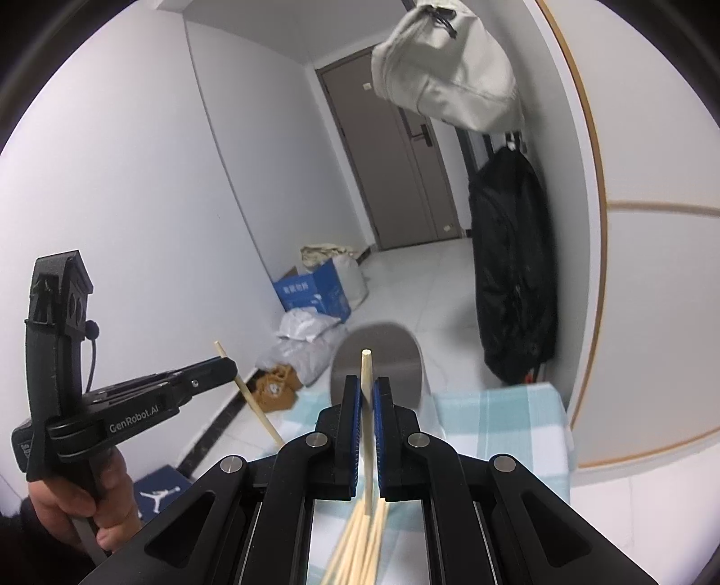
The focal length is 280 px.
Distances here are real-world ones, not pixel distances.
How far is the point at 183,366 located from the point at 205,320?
0.237 meters

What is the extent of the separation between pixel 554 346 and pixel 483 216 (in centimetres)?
30.3

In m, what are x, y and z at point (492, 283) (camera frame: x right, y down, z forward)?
(0.213, -0.050, 0.445)

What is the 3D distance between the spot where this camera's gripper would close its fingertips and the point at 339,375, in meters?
0.191

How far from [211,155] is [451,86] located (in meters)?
1.362

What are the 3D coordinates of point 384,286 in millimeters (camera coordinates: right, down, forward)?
(117, -186, 1982)

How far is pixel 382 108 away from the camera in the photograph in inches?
78.37

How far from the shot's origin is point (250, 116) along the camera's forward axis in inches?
53.26

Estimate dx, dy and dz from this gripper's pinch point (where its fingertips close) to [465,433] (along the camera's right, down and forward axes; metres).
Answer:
(0.132, 0.130, 0.210)

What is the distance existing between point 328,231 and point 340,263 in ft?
2.063

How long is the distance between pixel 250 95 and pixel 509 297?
1982 millimetres

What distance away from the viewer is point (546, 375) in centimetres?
54.6

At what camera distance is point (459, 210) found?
2306 millimetres

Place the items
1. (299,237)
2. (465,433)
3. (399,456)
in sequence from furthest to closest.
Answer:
(299,237) → (465,433) → (399,456)

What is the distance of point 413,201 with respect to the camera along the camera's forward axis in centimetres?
241.5

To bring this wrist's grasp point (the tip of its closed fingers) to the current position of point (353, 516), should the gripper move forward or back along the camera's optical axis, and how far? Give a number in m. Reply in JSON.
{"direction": "forward", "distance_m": 0.145}

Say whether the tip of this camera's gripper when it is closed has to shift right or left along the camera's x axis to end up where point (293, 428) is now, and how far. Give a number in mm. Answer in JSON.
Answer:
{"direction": "left", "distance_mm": 132}

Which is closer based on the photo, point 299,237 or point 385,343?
point 385,343

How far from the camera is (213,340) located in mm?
1139

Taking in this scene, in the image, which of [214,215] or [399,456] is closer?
[399,456]

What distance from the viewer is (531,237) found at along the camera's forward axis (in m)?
0.382

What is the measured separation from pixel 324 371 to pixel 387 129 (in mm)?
2113

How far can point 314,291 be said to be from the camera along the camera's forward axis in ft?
4.783

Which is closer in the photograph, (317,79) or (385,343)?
(385,343)

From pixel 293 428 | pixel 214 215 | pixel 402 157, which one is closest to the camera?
pixel 293 428

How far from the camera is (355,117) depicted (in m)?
2.107

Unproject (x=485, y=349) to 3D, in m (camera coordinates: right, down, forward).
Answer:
(0.256, 0.082, 0.568)
